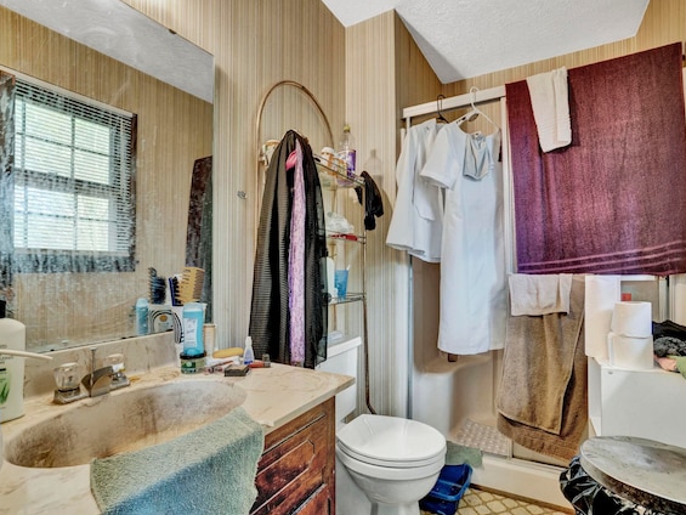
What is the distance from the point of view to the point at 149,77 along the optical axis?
1115mm

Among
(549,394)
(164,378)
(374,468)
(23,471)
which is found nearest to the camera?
(23,471)

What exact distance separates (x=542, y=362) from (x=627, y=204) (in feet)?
2.71

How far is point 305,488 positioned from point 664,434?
115 centimetres

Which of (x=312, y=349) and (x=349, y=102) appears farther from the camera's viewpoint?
(x=349, y=102)

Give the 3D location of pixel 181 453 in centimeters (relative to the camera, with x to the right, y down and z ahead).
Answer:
(-26, 32, 59)

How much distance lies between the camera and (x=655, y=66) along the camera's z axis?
4.88ft

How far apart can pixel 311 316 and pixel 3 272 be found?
0.82 meters

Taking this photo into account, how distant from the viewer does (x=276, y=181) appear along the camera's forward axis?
52.1 inches

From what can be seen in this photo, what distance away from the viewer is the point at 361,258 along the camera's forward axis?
204cm

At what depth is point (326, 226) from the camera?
157cm

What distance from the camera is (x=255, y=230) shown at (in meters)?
1.42

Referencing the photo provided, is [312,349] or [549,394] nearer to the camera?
[312,349]

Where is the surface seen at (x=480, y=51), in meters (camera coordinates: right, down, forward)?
(0.90, -1.35, 2.28)

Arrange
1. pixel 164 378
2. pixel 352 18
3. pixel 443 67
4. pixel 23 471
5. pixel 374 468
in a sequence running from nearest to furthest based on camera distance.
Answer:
pixel 23 471, pixel 164 378, pixel 374 468, pixel 352 18, pixel 443 67

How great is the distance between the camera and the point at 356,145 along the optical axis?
2150 mm

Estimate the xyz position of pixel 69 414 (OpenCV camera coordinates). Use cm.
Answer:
(-58, 34, 79)

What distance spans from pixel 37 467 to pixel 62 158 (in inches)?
27.2

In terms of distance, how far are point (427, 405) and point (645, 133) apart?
1.75m

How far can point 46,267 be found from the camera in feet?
2.92

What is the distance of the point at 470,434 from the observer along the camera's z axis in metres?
2.18

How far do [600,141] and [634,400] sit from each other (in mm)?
1145
